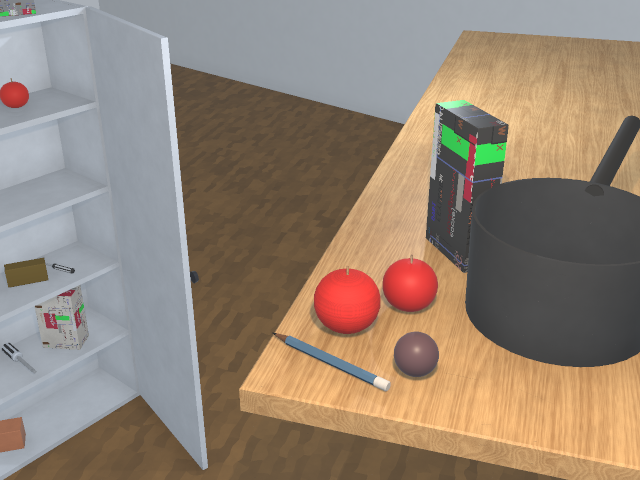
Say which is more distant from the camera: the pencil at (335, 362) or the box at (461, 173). The box.
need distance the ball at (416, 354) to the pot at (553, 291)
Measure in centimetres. 14 cm.
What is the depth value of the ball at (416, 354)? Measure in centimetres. 70 cm.
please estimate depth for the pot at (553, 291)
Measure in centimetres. 71 cm.
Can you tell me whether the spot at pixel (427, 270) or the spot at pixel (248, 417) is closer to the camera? The spot at pixel (427, 270).
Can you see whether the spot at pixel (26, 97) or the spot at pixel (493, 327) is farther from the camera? The spot at pixel (26, 97).
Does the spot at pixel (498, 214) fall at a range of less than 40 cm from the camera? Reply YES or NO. NO.
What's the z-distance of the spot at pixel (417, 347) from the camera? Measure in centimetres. 71 cm.
